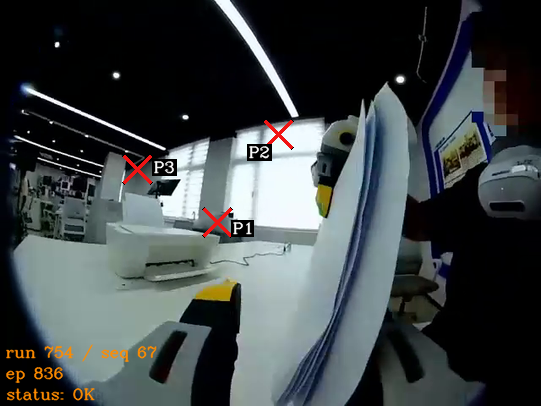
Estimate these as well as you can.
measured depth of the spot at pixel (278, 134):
2.99 m
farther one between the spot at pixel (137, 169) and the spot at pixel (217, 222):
the spot at pixel (137, 169)
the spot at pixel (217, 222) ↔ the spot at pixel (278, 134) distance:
1.80 m
